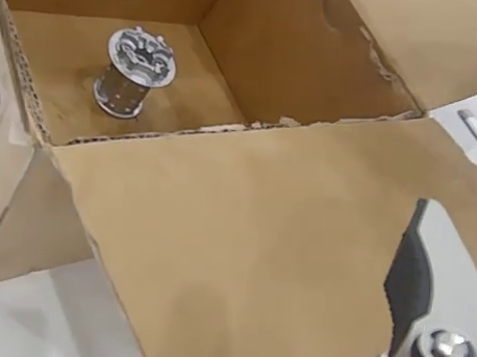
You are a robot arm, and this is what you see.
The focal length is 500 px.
Is the metal cylinder at (142, 59) small enough across to fit a 2 cm opening?
No

What is the longest dimension of the metal cylinder at (142, 59)?
7.2 cm

Please report the distance between the lens and the metal cylinder at (142, 59).
39.3 cm

